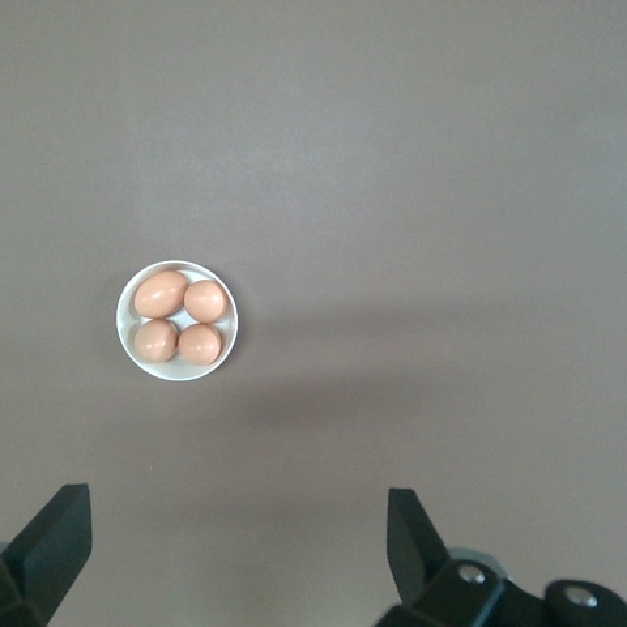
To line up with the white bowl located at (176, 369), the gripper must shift left.
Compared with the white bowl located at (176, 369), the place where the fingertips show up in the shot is lower.
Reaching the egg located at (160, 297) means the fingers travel 101 mm to the left, 39 mm up and 339 mm forward.
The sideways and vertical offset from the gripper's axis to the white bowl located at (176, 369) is 87 mm to the left and 34 mm down.
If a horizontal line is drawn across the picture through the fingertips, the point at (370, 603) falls below it.
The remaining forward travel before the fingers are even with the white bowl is 343 mm.
